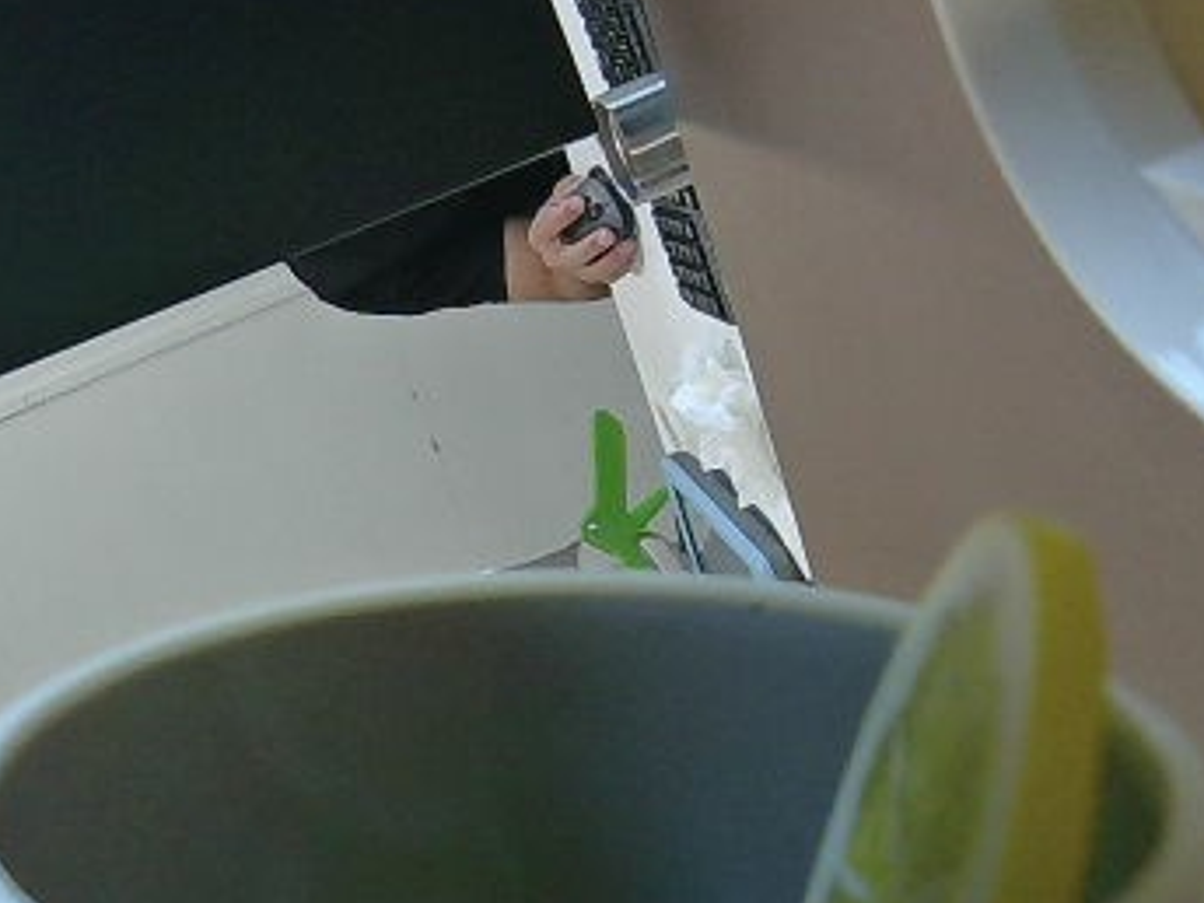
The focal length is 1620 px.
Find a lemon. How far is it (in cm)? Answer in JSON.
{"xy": [953, 859], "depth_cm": 12.0}
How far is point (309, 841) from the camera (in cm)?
13.8
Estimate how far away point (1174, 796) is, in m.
0.167
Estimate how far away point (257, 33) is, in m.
0.739
